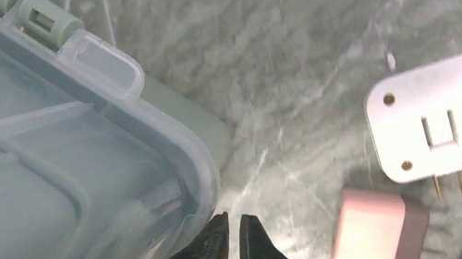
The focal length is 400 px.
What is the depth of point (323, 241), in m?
0.244
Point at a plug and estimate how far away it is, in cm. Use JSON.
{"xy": [437, 113], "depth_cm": 20.0}
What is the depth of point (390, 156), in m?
0.209
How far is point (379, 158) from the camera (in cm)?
21.4
